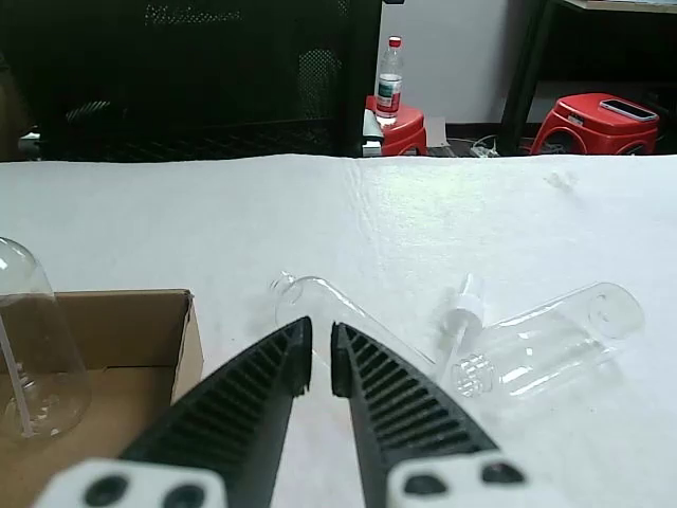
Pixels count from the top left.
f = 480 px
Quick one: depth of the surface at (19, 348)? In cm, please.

approx. 18.7 centimetres

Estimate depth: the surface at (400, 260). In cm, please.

approx. 34.6 centimetres

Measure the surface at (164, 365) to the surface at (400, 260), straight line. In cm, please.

approx. 17.2 centimetres

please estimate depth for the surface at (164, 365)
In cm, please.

approx. 25.5 centimetres

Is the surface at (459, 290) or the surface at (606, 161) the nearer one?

the surface at (459, 290)

